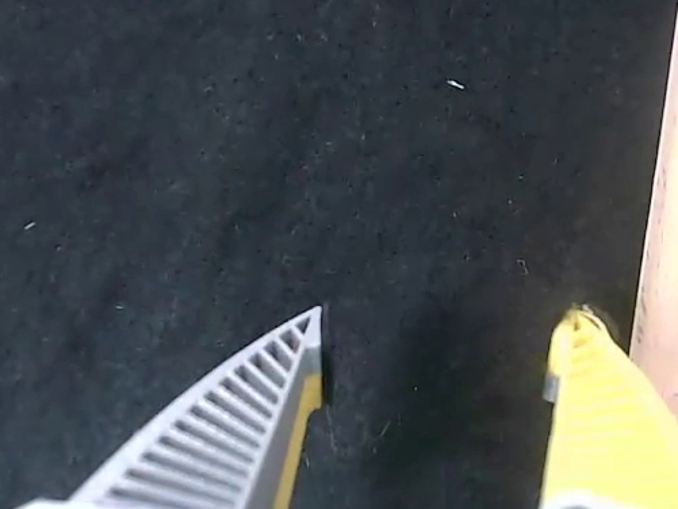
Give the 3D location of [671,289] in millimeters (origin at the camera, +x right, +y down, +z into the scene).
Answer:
(78, 8, 142)

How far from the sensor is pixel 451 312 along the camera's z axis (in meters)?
0.152

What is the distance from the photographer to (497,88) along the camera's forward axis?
16.2 centimetres

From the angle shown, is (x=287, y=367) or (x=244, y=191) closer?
(x=287, y=367)

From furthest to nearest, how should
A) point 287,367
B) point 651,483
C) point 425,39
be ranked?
point 425,39, point 287,367, point 651,483

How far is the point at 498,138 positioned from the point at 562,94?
2.1cm

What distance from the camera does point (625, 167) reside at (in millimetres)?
155

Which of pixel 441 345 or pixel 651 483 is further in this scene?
pixel 441 345

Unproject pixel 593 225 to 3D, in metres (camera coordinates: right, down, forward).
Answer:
(0.064, -0.007, 0.153)

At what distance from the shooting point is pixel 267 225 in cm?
16.2

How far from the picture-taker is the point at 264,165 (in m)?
0.165

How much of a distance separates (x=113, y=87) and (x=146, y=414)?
0.090m

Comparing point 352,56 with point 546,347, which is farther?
point 352,56

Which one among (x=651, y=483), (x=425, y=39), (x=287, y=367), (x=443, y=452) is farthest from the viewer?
(x=425, y=39)

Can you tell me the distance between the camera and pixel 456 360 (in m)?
0.150

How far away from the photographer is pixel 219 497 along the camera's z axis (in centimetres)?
8.3

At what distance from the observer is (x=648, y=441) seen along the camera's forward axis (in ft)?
0.297

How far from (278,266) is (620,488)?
0.098 metres

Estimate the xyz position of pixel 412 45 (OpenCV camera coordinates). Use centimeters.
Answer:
(2.0, -5.8, 16.8)

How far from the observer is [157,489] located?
0.273ft

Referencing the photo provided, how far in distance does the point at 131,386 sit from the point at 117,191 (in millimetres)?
52

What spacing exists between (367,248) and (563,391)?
6.5 centimetres

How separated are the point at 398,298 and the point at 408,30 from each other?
0.245 feet
